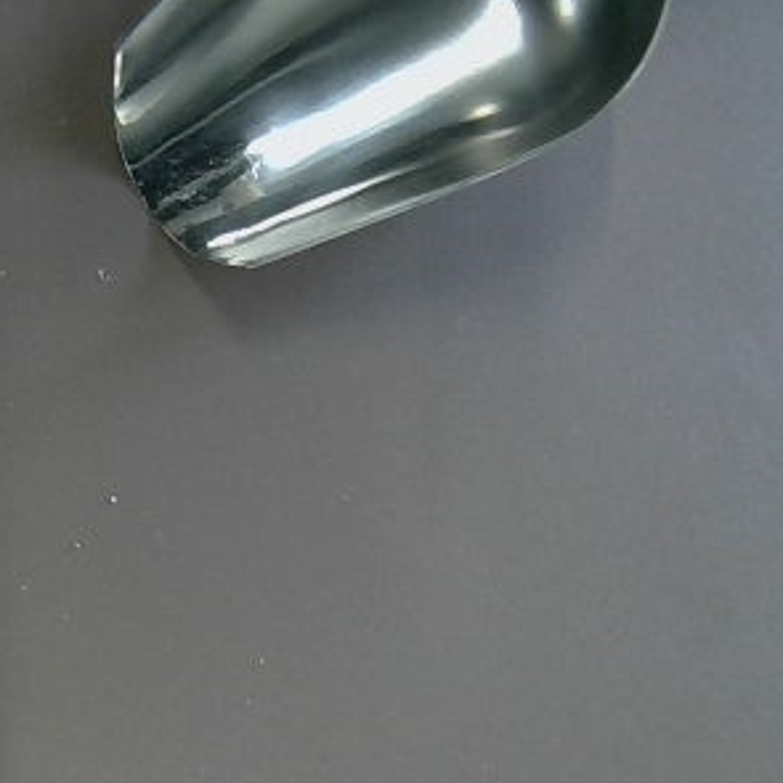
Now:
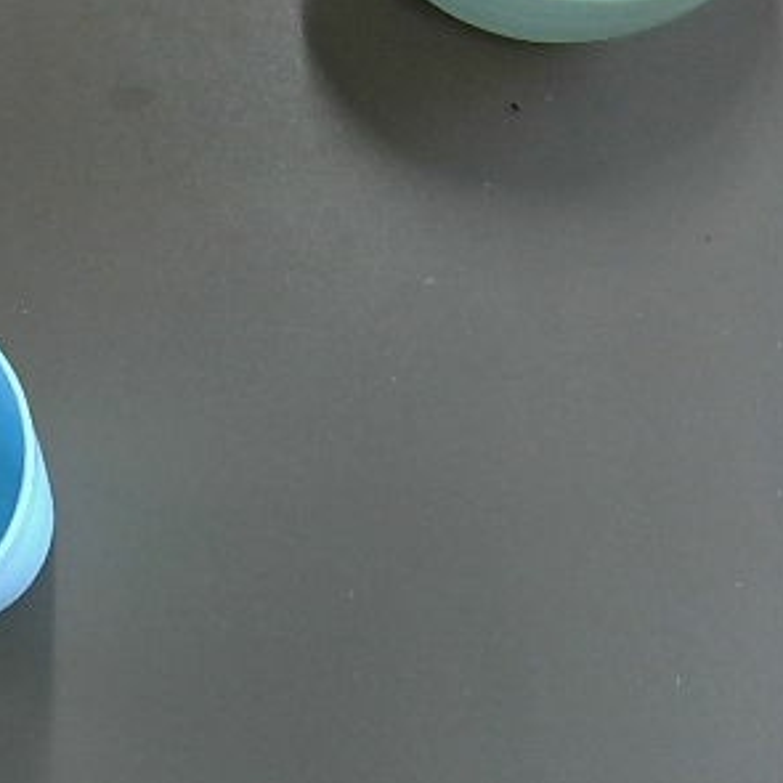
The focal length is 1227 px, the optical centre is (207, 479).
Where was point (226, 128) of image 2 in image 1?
out of view
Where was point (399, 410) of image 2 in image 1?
out of view
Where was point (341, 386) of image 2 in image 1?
out of view
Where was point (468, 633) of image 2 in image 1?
out of view
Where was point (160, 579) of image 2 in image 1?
out of view
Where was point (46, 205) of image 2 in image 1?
out of view
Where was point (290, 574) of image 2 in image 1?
out of view
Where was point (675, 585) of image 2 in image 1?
out of view
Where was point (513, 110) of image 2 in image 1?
out of view
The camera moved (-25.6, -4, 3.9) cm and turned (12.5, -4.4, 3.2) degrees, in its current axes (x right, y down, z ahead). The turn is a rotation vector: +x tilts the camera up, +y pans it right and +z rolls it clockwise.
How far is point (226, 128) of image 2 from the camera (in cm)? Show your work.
In image 1: out of view, so can't triangulate
Estimated depth ≈ 35.6 cm
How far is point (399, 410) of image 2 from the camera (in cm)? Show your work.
In image 1: out of view, so can't triangulate
Estimated depth ≈ 33.6 cm
